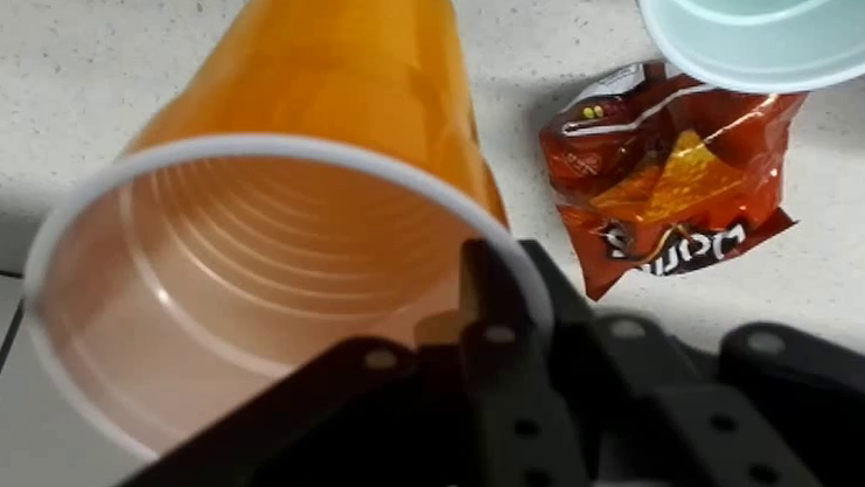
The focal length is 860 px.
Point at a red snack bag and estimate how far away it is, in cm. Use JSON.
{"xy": [674, 168], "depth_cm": 36.7}
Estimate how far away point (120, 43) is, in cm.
40.9
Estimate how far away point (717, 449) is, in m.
0.093
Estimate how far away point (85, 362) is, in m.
0.151
